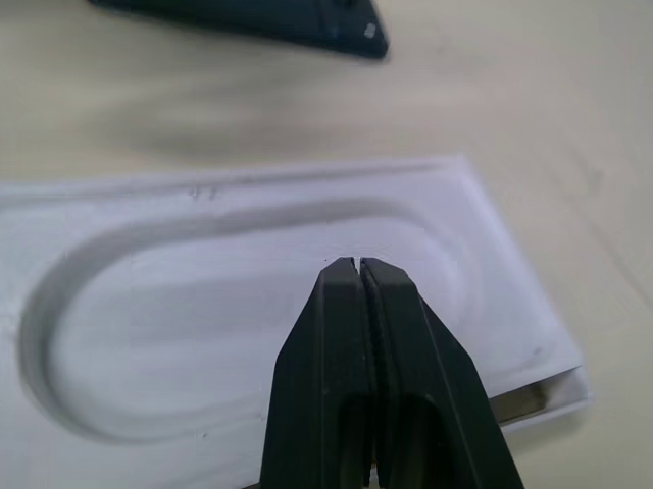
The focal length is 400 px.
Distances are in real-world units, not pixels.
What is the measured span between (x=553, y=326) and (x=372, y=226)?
65 mm

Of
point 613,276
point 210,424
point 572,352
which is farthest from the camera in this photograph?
point 613,276

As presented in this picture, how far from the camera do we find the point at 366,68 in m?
0.232

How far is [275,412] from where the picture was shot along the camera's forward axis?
0.059m

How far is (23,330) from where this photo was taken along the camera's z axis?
0.304 ft

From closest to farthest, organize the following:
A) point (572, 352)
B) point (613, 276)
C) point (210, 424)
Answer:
point (210, 424), point (572, 352), point (613, 276)

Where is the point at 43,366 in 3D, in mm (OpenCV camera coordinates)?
(-64, 28, 92)

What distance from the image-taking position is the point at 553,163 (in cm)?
22.8

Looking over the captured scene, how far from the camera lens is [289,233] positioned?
12.6 cm

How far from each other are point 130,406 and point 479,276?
4.23 inches

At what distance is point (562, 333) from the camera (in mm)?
125

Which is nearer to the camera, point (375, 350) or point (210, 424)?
point (375, 350)

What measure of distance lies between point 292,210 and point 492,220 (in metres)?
0.079

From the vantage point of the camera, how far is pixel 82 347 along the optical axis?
0.097m

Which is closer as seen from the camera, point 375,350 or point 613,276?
point 375,350

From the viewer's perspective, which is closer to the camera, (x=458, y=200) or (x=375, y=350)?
(x=375, y=350)

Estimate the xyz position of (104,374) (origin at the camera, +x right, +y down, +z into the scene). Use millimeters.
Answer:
(-51, 31, 94)

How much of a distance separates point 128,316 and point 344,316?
6.4 cm

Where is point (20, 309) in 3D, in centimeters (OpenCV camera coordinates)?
(-7.1, 1.5, 9.4)

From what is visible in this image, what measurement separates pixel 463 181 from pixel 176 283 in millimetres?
119

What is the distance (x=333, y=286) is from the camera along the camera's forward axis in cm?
7.6

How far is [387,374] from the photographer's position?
0.060m

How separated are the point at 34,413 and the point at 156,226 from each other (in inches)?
2.08
